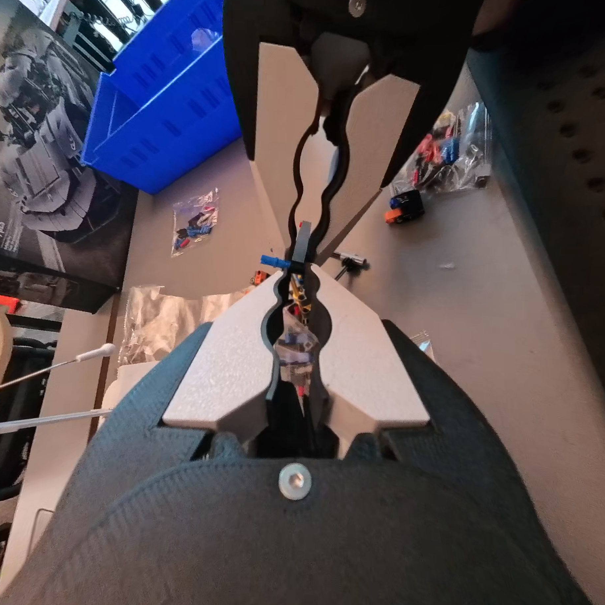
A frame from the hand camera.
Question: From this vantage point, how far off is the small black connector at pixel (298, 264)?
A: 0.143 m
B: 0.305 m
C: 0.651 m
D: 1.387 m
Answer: A

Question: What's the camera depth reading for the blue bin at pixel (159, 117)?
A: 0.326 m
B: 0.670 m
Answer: A

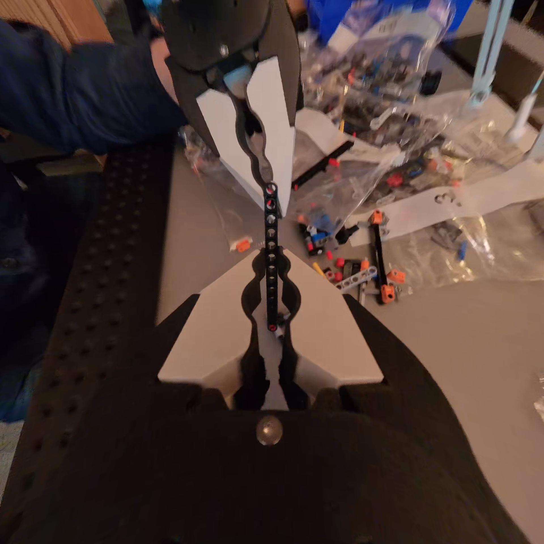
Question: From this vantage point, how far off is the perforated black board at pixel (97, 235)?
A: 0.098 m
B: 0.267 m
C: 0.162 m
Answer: B

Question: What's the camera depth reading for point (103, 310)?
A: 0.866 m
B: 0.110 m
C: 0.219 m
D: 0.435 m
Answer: C

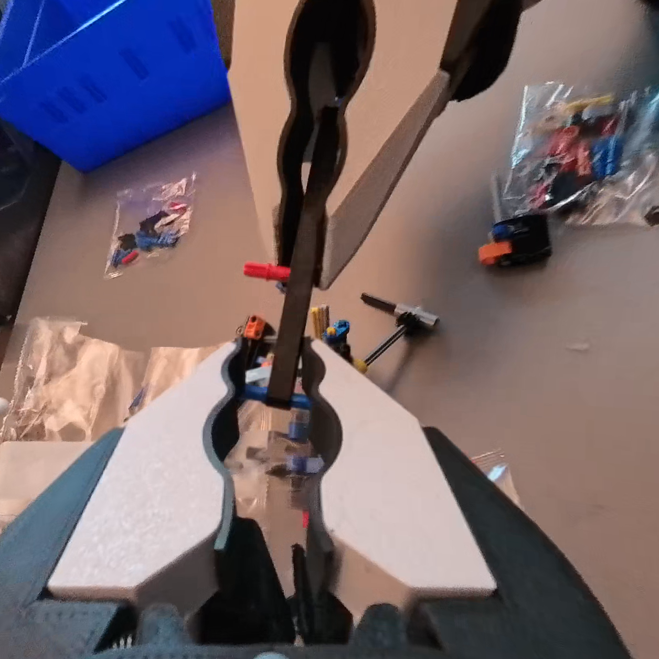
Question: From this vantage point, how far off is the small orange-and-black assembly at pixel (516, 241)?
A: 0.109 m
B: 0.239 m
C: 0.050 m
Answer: B

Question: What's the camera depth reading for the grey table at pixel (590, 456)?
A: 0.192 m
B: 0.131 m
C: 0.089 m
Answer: A

